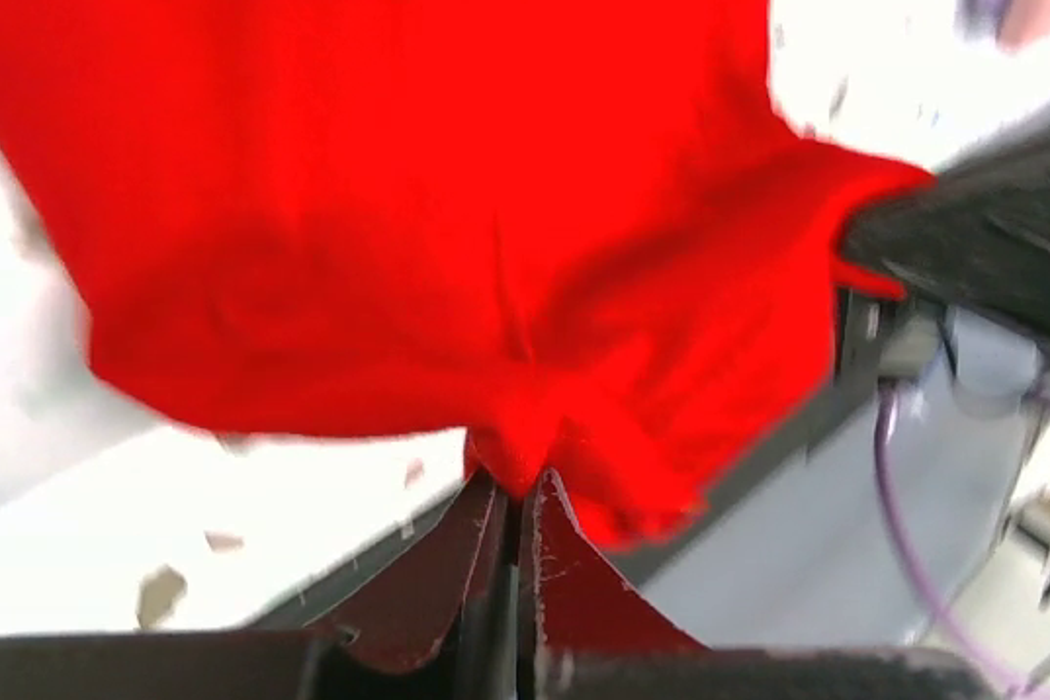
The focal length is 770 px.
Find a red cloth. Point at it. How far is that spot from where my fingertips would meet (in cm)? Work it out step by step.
Where the fingertips would meet: at (517, 480), depth ≈ 14.8 cm
Red cloth: at (380, 157), depth ≈ 16.9 cm
Forward = object depth - fingertip depth = 16.9 - 14.8 = 2.1 cm
Right of the fingertips ≈ -3.2 cm
Down from the fingertips ≈ -6.8 cm
Straight-line distance = sqrt(forward^2 + right^2 + down^2) = sqrt(2.1^2 + (-3.2)^2 + (-6.8)^2) = 7.8 cm
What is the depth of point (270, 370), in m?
0.168
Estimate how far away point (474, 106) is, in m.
0.180
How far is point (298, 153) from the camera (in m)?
0.157
